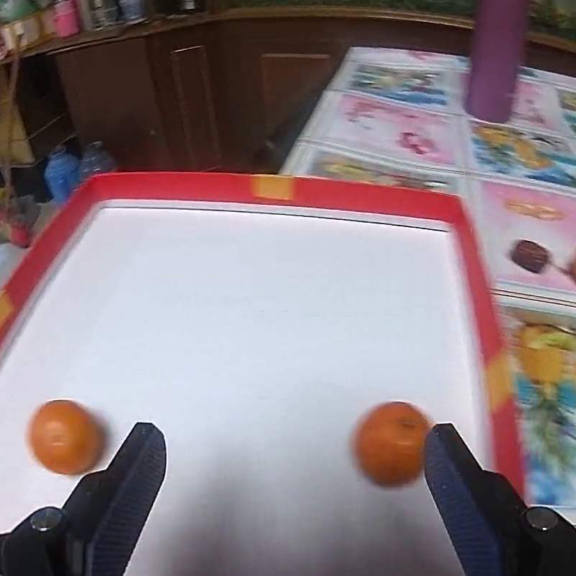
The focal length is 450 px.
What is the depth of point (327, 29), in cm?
116.4
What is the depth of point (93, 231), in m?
0.29
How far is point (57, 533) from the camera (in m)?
0.07
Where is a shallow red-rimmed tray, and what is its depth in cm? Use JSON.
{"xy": [236, 313], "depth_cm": 23.5}
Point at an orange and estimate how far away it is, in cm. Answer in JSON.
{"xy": [393, 434], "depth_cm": 15.8}
